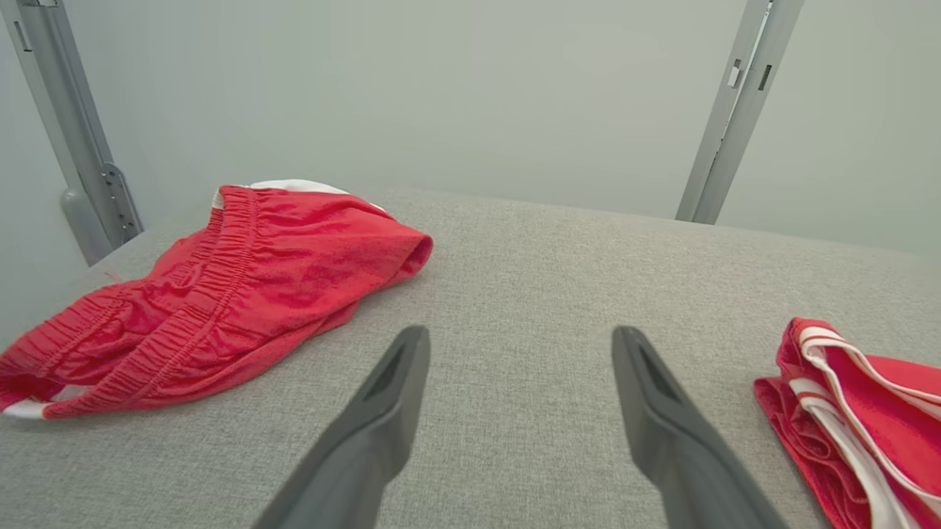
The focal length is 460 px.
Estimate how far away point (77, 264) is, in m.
0.673
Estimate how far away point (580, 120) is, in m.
0.707
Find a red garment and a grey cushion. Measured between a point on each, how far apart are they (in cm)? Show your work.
Red garment: pixel (263, 280), depth ~ 24.7 cm
Grey cushion: pixel (74, 520), depth ~ 17.7 cm
Gap across the image ~ 11.1 cm
Depth gap = 24.7 - 17.7 = 7.0 cm
Total distance = sqrt(gap across the image**2 + depth gap**2) = sqrt(11.1**2 + 7.0**2) = 13.1 cm
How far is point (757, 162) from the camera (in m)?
0.738
